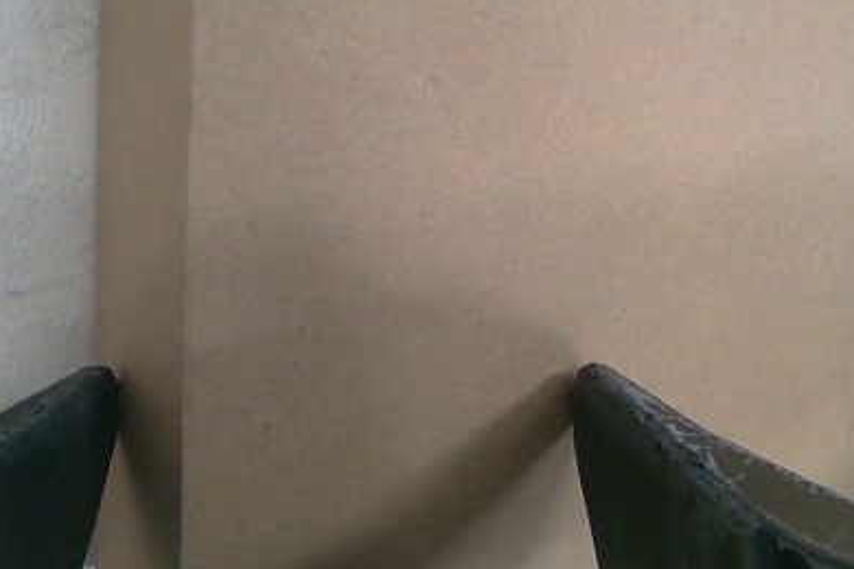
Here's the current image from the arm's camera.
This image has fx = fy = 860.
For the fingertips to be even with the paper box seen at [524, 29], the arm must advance 3.7cm.
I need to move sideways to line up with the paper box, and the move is 3.0cm right.
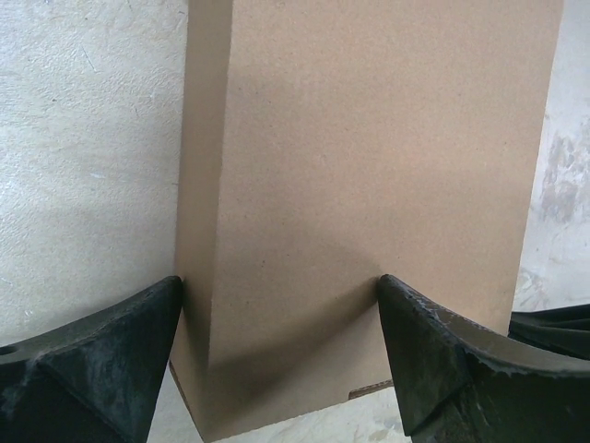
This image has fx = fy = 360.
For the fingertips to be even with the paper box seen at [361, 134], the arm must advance 3.3cm.
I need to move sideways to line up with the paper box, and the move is 3.2cm right.
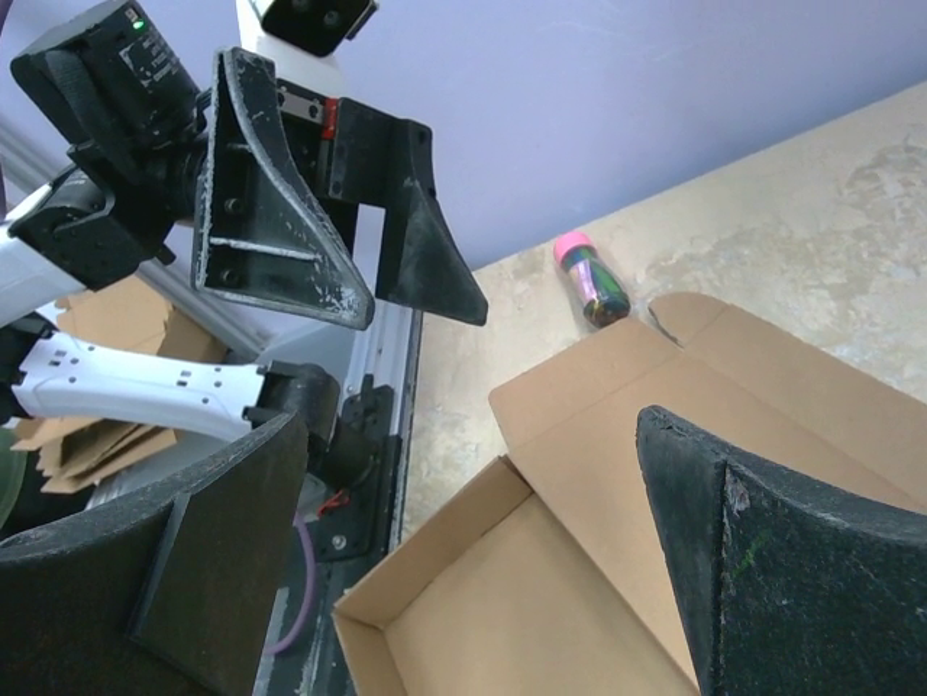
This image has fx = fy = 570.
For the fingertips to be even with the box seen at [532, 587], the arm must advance 5.5cm.
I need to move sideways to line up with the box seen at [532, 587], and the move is 4.7cm right.
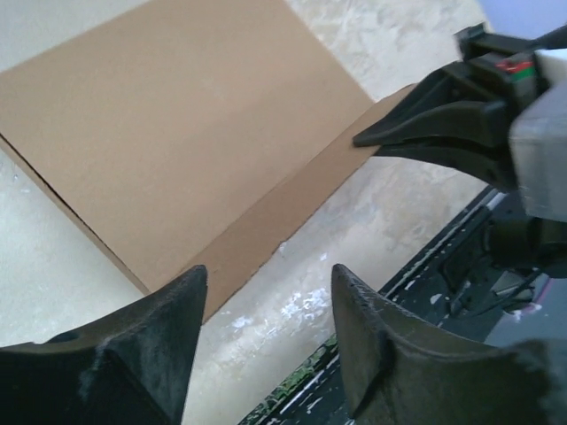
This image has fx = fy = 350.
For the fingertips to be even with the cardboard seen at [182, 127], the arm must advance 14.5cm.
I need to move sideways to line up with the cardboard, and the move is 7.2cm left.
